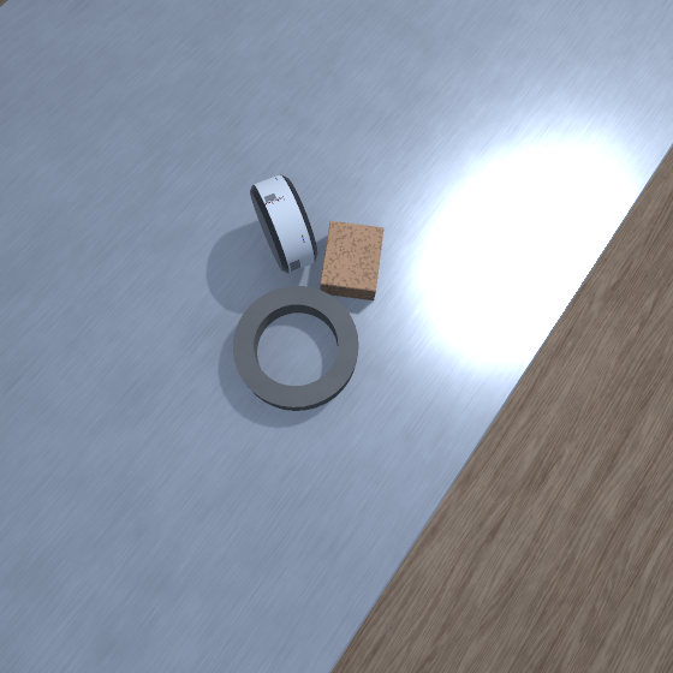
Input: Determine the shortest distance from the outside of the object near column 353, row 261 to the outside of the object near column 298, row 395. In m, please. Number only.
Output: 0.005
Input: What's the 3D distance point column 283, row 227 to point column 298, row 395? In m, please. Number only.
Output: 0.145
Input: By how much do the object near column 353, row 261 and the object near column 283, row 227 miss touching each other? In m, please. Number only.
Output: 0.007
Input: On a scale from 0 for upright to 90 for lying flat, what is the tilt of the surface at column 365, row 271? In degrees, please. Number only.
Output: 90
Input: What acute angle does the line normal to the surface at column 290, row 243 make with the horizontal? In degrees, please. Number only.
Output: 39
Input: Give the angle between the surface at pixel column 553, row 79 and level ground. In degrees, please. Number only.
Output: 0
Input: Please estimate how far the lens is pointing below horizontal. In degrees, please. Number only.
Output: 74
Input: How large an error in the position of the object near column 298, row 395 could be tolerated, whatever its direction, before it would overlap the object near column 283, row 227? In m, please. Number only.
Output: 0.012
